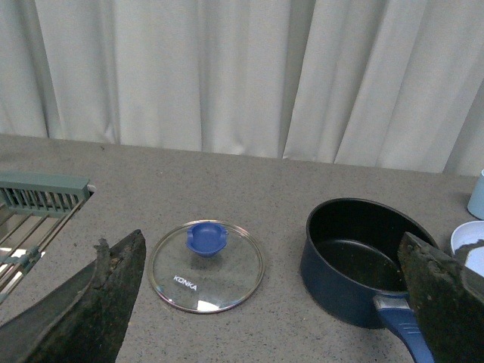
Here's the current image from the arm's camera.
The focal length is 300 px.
Is the lid near (207, 265) leftward or rightward of the gripper? Tell me briefly. Answer: Left for the lid near (207, 265).
How far forward of the tool tip is the lid near (207, 265), along the tool axis? A rough figure will do. Tell me briefly. Answer: Something like 10 inches.
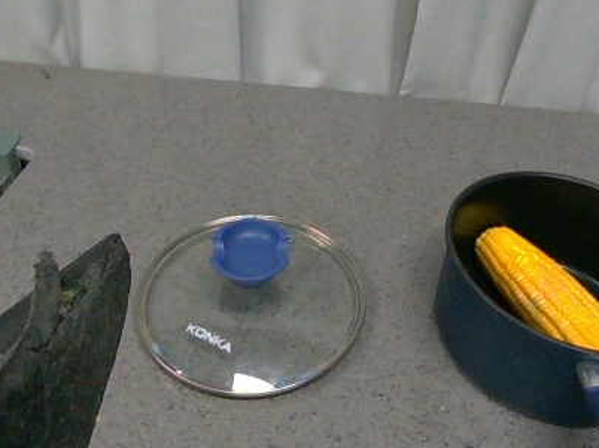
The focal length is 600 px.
Is the lid near (251, 305) leftward or rightward of the gripper? Tell me briefly. Answer: Left for the lid near (251, 305).
How far forward of the tool tip is the lid near (251, 305), along the tool axis? A rough figure will do. Tell me briefly. Answer: Something like 10 inches.
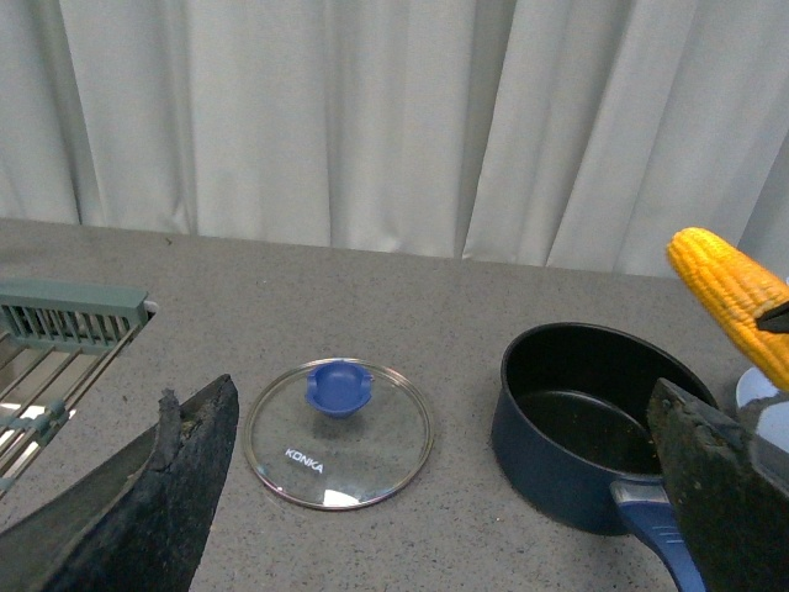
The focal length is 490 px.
Is the lid near (338, 434) leftward or rightward of the gripper? Tell me briefly. Answer: Left for the lid near (338, 434).
How far forward of the tool tip is the lid near (338, 434), along the tool axis? A rough figure will do. Tell me briefly. Answer: Something like 10 inches.
